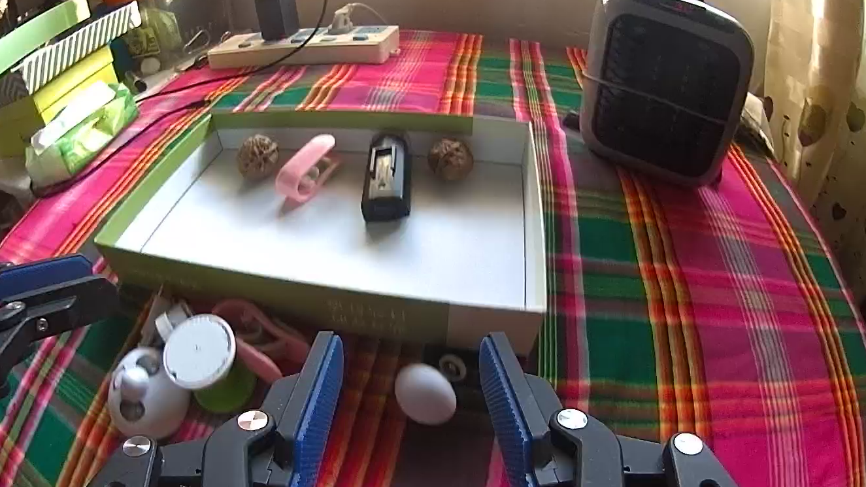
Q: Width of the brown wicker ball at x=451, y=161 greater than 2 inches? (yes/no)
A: No
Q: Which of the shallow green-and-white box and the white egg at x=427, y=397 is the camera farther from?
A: The shallow green-and-white box
